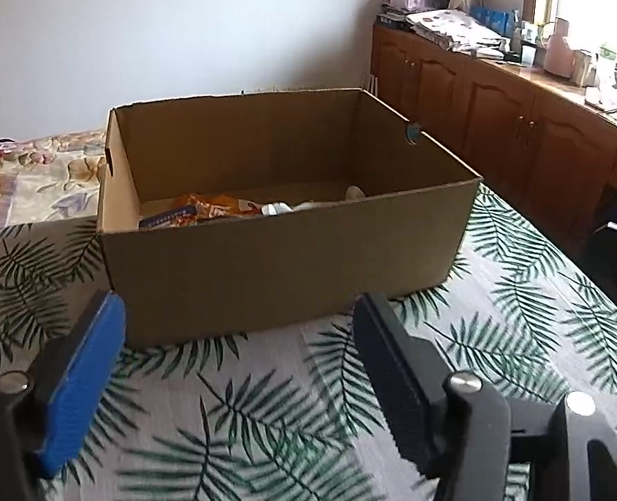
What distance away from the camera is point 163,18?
167.1cm

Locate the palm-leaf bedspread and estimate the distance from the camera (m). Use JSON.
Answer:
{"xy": [243, 455], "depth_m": 0.262}

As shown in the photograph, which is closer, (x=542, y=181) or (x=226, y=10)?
(x=542, y=181)

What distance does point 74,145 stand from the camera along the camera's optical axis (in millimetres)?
1114

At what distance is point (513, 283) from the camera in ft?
1.38

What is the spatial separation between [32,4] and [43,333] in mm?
1851

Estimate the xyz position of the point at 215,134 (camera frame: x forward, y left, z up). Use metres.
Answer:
(0.460, 0.104, 0.131)

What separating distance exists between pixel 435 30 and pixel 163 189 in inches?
63.64

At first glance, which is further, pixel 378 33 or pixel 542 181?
pixel 378 33

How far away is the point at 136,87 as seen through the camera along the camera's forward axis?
72.07 inches

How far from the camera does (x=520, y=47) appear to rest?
1521 mm

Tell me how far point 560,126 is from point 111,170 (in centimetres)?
141.5

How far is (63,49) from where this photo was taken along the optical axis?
5.105ft

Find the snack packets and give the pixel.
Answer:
(208, 210)

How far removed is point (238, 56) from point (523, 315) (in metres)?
1.95

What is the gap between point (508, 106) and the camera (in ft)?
4.68

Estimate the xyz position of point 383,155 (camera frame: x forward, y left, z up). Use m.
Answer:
(0.474, -0.088, 0.106)

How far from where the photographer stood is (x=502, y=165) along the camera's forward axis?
1.55 metres

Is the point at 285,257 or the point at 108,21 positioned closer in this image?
the point at 285,257
